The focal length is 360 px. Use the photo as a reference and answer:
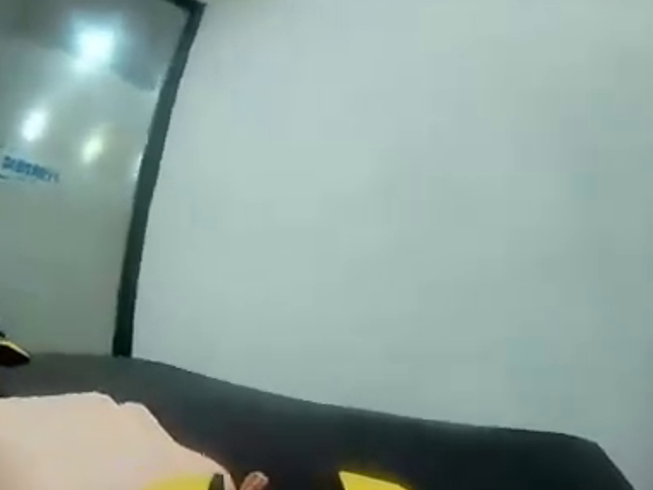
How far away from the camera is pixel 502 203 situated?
60.2 cm

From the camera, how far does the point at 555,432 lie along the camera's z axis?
45.1cm

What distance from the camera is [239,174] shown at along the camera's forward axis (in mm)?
960

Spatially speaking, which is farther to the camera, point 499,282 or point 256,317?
point 256,317

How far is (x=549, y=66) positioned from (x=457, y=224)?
418mm

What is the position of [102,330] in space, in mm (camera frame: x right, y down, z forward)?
(-735, 261, 1008)

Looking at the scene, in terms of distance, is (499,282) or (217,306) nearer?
(499,282)

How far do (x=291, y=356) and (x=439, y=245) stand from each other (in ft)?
1.260

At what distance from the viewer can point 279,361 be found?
758 millimetres

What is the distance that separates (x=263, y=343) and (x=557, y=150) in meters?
0.739

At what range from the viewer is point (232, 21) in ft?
3.999

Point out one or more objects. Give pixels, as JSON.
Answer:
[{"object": "towel", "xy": [28, 473]}]

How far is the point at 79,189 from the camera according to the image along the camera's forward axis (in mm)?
968

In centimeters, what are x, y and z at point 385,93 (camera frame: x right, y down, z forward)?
(14.2, -35.3, 78.6)

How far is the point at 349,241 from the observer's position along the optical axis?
29.34 inches

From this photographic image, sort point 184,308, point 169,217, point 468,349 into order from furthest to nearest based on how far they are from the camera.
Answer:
1. point 169,217
2. point 184,308
3. point 468,349

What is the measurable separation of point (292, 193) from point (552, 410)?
2.299ft

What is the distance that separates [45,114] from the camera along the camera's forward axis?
2.784 feet
